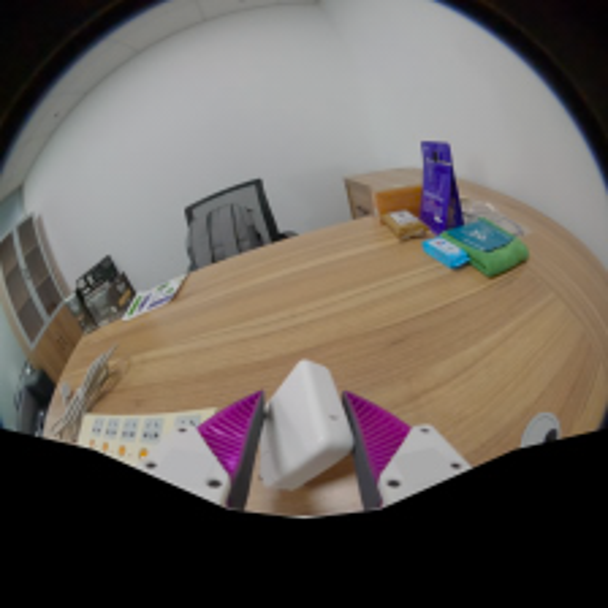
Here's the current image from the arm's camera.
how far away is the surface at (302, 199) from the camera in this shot 1.514 m or so.
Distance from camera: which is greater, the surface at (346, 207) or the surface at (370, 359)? I think the surface at (346, 207).
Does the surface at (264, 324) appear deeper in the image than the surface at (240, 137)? no
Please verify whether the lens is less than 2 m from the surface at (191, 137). yes
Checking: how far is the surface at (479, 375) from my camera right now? The depth is 0.176 m.
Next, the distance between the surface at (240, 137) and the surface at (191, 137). roughly 0.337 m
